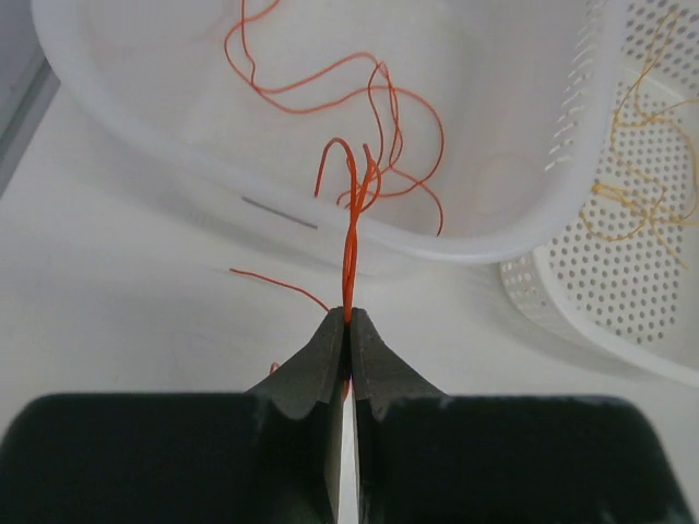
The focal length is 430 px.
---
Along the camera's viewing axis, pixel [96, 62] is 195 mm out.
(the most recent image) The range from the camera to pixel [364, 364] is 94 mm.
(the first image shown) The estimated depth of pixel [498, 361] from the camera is 344 mm.
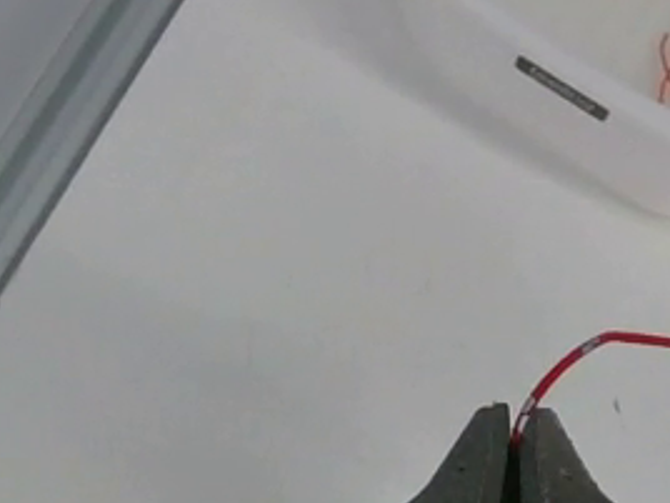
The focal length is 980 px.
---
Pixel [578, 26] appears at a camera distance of 530 mm.
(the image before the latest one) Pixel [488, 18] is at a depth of 399 mm.
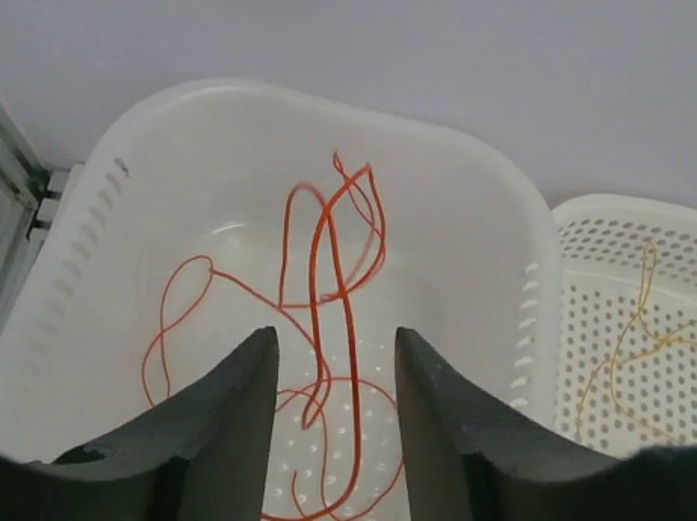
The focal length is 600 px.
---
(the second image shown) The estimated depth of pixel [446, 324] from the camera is 496 mm.
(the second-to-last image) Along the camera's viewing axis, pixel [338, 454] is 482 mm out.
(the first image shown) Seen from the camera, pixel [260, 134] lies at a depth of 350 mm.
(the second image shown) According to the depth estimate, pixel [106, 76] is 563 mm from the camera.
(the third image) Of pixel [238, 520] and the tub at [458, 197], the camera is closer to pixel [238, 520].
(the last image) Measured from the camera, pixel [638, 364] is 486 mm away.
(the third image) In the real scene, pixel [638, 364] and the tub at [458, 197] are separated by 222 mm, point to point.
